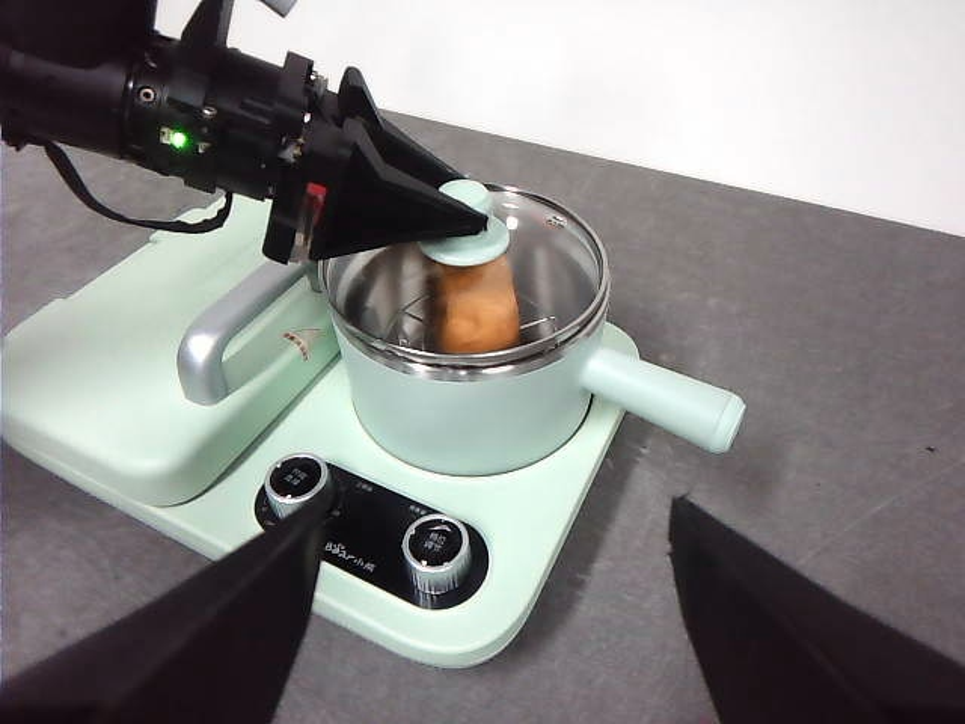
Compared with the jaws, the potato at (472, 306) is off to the left.
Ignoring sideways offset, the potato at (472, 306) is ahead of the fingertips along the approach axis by 25 centimeters.
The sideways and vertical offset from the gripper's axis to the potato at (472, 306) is 1 centimeter to the left and 3 centimeters down.
